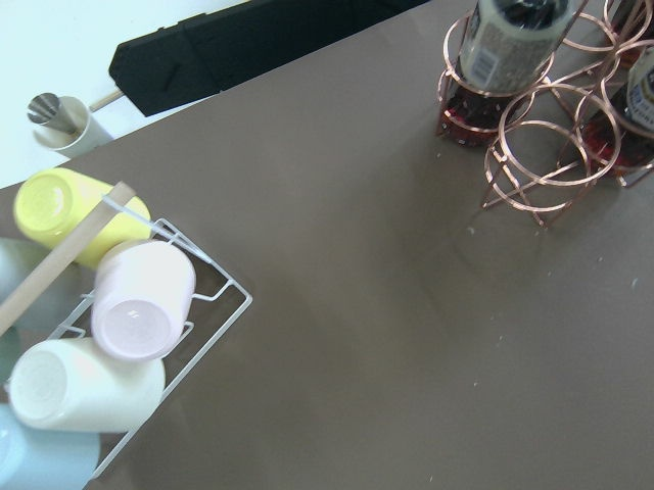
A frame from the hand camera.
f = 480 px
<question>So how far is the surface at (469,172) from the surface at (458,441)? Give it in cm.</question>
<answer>25.5 cm.</answer>
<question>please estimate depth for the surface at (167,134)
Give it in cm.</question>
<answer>53.5 cm.</answer>
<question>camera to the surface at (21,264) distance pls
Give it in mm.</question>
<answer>363 mm.</answer>
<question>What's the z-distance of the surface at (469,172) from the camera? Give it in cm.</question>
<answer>47.8 cm.</answer>
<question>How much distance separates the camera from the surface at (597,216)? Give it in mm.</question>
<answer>450 mm.</answer>
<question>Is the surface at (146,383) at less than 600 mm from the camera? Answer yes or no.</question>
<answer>Yes.</answer>
